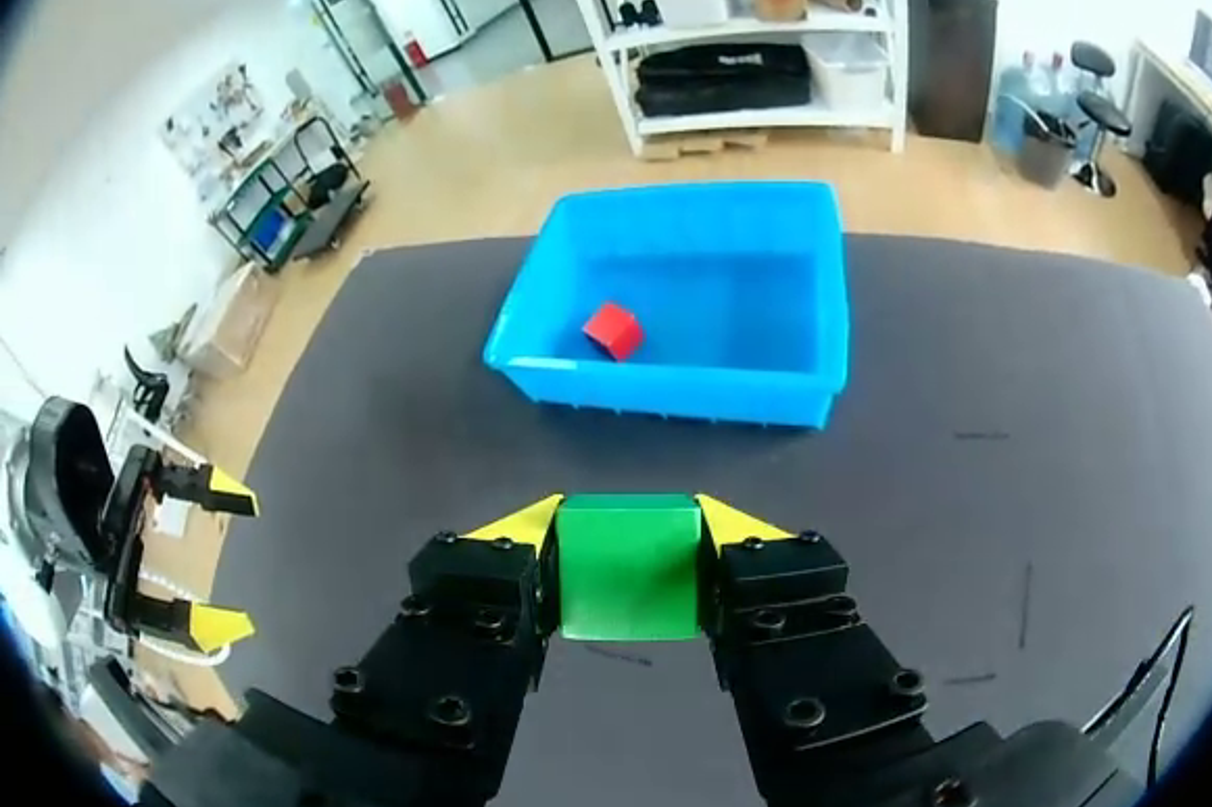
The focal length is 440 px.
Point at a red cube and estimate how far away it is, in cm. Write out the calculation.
Pixel: (614, 326)
Edge pixels: (597, 312), (634, 349)
Size in pixels = √((634 - 597)² + (349 - 312)²) = 52 px
Physical size ≈ 3.9 cm
Depth = focal length × physical size / size in pixels = 440 × 3.9 / 52 = 33.0 cm
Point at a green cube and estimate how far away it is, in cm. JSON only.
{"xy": [628, 547], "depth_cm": 9.1}
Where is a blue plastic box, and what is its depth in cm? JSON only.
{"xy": [724, 270], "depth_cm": 36.2}
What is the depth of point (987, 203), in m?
1.179
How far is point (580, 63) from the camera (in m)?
2.747
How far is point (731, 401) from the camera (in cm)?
25.7
